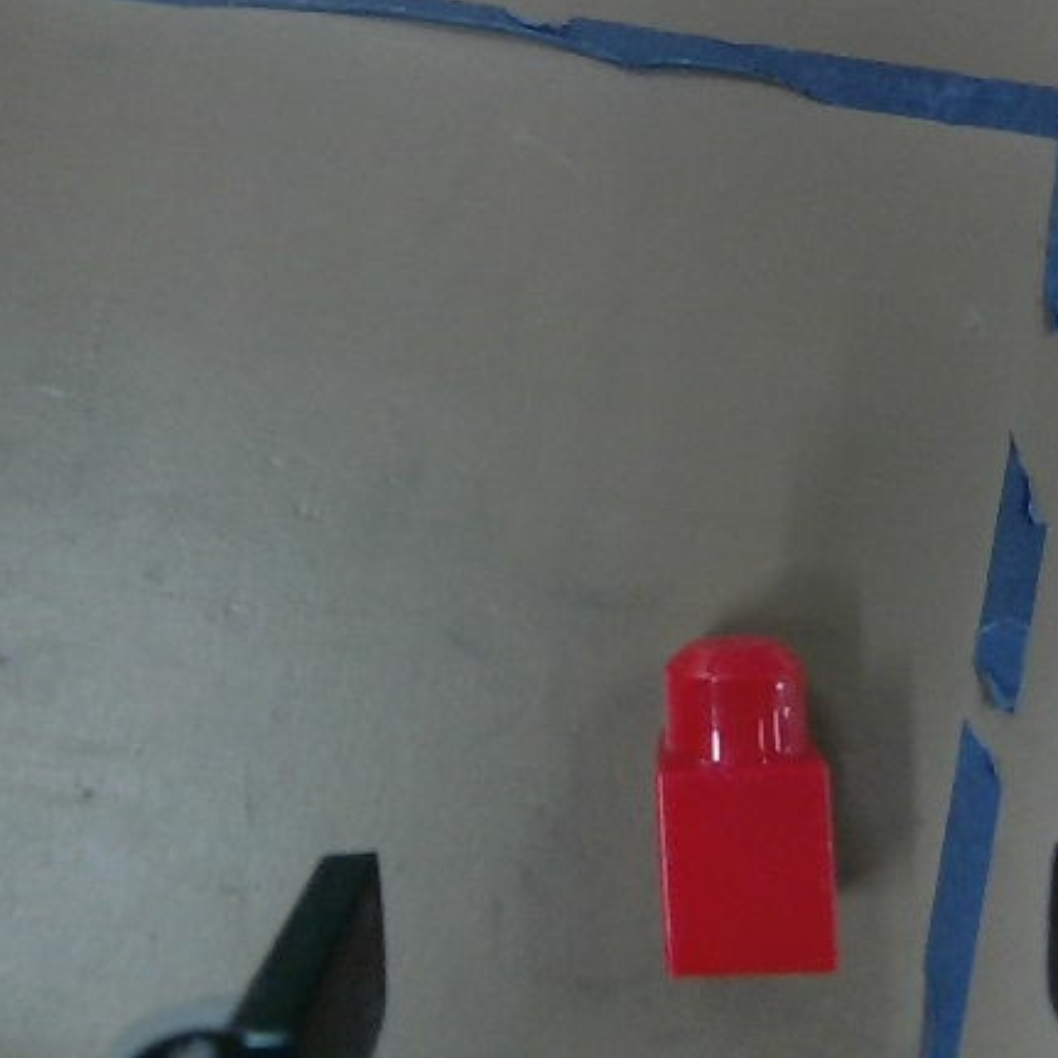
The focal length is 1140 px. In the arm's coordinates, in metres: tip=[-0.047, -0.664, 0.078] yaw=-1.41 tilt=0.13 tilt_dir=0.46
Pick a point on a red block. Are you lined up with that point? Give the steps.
Red block: at (745, 840)
Where the gripper would land: (703, 794)
Error right in the picture ≈ 0.007 m
Error up in the picture ≈ -0.008 m
Picture right, in the arm's axes = (cos(yaw), sin(yaw)) = (cos(-1.41), sin(-1.41)) = (0.160, -0.987)
Picture up, in the arm's axes = (-sin(yaw), cos(yaw)) = (0.987, 0.160)
Move = error right × picture right + error up × picture up = 0.007 × (0.160, -0.987) + (-0.008) × (0.987, 0.160) = (-0.007, -0.008) m
Target = tip + move = (-0.047, -0.664) + (-0.007, -0.008) = (-0.054, -0.672) m
Distance to move = √((-0.007)² + (-0.008)²) = 0.011 m
Lined up (within 0.02 m)? 0.011 < 0.02, so yes
